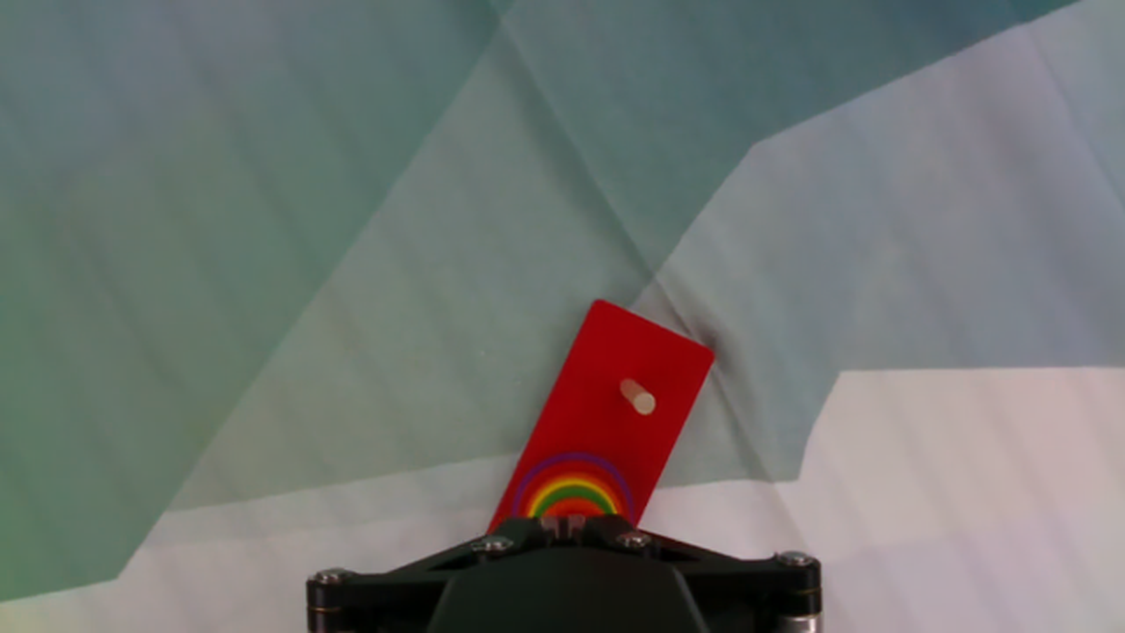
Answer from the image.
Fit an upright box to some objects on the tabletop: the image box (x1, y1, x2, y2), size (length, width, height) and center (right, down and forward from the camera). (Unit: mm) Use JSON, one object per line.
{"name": "red rectangular block", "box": [489, 301, 714, 531], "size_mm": [105, 58, 51], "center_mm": [19, 52, 332]}

